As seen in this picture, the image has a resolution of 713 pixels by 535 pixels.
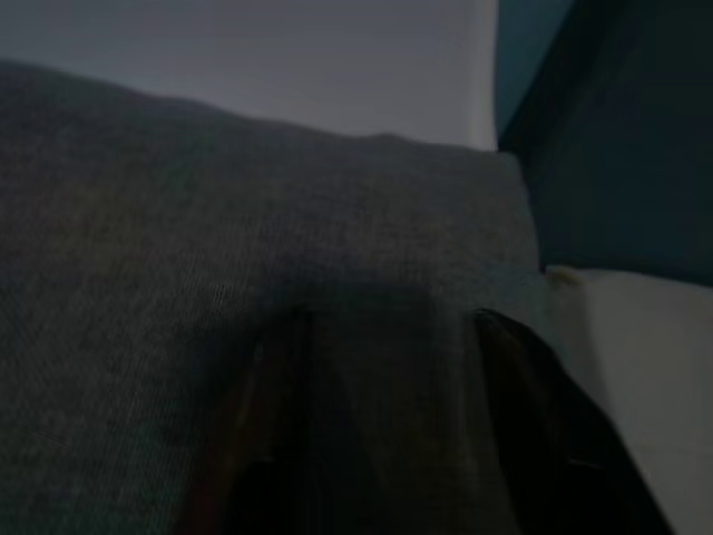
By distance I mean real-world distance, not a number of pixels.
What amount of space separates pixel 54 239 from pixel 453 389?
0.10 metres

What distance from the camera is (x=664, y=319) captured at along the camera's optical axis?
359 millimetres

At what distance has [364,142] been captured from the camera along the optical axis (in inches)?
5.62

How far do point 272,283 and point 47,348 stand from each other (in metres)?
0.05

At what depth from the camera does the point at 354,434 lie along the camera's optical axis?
100 mm

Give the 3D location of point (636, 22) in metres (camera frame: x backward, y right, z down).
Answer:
(-0.264, 0.164, -0.141)

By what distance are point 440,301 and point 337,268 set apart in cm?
2.7

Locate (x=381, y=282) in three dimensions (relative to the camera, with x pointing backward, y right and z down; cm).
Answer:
(-11.2, 0.6, 0.5)

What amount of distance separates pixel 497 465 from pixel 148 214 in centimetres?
9.5

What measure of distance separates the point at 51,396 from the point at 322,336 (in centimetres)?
5.4

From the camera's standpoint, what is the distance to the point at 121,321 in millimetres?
94

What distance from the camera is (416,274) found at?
11.4 centimetres

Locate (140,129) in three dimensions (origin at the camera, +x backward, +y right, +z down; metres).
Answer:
(-0.117, -0.056, -0.034)

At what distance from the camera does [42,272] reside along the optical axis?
0.10m

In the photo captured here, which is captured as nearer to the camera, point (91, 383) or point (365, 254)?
point (91, 383)

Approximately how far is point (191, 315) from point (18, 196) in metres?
0.05

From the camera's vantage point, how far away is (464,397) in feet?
0.34

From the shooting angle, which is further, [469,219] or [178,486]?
[469,219]

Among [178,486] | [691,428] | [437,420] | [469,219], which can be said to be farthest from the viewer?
[691,428]

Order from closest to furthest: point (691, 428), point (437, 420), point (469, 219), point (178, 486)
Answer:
point (178, 486)
point (437, 420)
point (469, 219)
point (691, 428)

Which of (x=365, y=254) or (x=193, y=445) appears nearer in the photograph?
(x=193, y=445)

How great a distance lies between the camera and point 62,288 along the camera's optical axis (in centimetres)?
9.4

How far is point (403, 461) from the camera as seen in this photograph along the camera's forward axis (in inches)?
3.94
